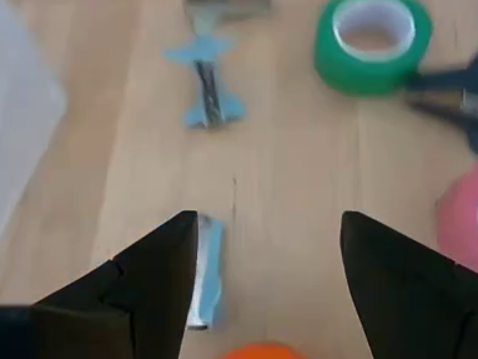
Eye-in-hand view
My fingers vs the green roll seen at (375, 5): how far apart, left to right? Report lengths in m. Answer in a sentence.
The left-right offset of the green roll seen at (375, 5) with respect to the end effector is 0.070 m right.
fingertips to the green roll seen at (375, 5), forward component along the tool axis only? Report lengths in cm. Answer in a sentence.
Counting only the direction the gripper points, the green roll seen at (375, 5) is ahead of the jaw tips by 14.6 cm.
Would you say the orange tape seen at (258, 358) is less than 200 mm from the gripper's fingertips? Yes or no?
Yes.
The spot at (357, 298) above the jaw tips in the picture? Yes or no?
No.
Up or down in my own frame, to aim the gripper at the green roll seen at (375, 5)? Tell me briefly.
It's up in the gripper's frame.
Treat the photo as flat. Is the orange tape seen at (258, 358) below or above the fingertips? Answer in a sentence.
In the photo, the orange tape seen at (258, 358) is below the fingertips.
